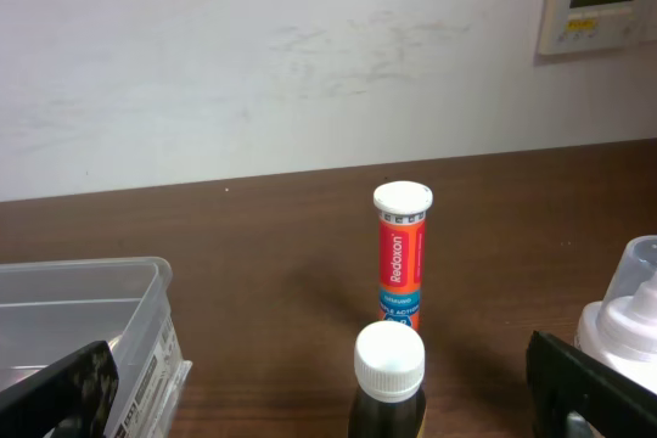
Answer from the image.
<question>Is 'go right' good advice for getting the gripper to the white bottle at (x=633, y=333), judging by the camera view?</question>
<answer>Yes.</answer>
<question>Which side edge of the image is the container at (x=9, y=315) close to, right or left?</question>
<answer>Left.</answer>
